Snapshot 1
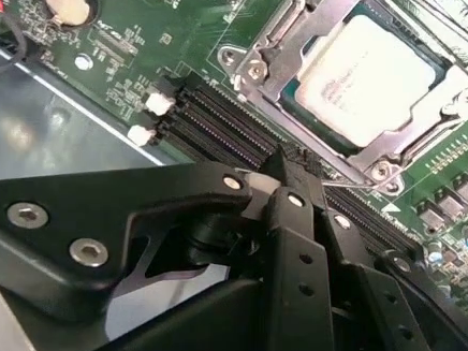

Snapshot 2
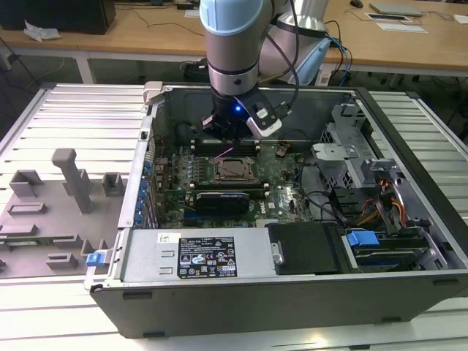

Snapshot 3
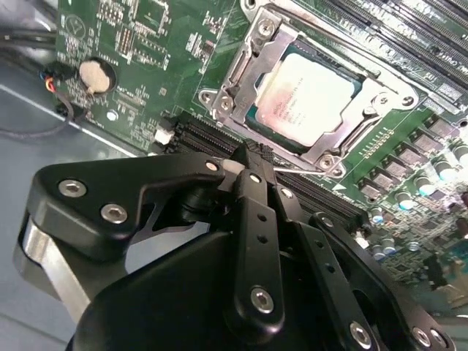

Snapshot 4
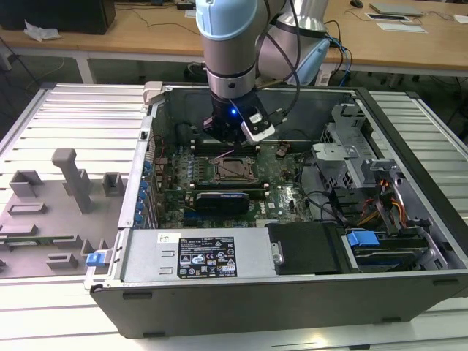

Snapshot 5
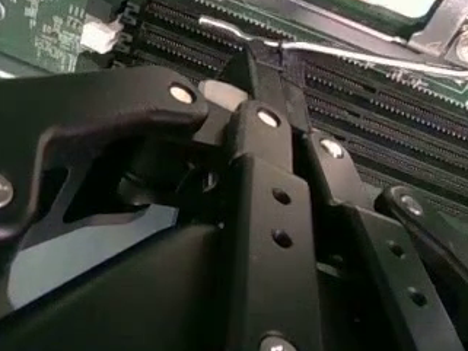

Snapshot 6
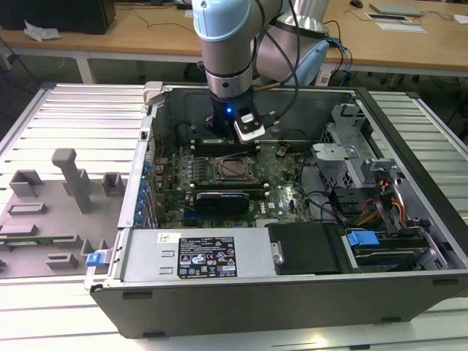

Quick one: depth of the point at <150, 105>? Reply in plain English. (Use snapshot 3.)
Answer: Maybe 18.5 centimeters.
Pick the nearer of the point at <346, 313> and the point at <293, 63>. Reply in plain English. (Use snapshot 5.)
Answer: The point at <346, 313> is closer to the camera.
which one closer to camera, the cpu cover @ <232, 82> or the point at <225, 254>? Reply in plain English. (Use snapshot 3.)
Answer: The point at <225, 254>, it seems.
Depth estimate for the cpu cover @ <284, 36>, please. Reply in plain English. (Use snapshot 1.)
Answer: 16.4 centimeters, roughly.
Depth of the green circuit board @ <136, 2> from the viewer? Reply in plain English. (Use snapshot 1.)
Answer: It's 17.9 centimeters away.
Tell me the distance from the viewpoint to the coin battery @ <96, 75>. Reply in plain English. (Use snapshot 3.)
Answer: Roughly 17.4 centimeters.
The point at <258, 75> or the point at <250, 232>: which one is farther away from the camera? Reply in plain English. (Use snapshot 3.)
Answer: the point at <258, 75>
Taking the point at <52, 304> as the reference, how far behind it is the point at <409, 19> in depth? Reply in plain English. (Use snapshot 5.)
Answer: It's 8.0 centimeters deeper.
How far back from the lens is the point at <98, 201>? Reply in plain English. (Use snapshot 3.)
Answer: Looks like 7.0 centimeters.
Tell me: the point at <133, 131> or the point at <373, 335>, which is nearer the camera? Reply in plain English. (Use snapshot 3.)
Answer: That would be the point at <373, 335>.
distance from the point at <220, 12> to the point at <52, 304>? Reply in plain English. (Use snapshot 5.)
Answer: It's about 11.4 centimeters.
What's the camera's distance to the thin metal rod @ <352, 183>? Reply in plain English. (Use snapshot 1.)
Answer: Close to 19.6 centimeters.
